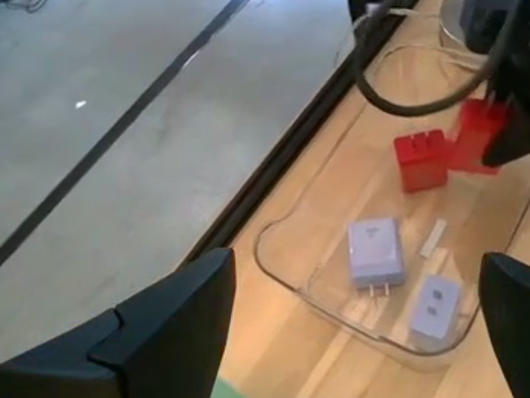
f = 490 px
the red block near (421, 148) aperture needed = 1.7 inches
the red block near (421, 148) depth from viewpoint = 17.5 inches
